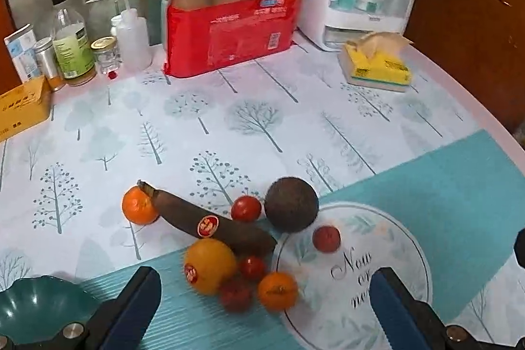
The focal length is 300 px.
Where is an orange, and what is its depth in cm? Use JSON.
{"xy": [278, 287], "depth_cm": 27.1}
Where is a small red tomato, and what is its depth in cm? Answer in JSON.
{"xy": [245, 210], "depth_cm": 32.9}
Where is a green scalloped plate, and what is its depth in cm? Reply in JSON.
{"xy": [32, 309], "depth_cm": 23.8}
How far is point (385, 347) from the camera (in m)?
0.27
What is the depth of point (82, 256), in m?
0.30
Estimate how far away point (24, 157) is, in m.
0.38
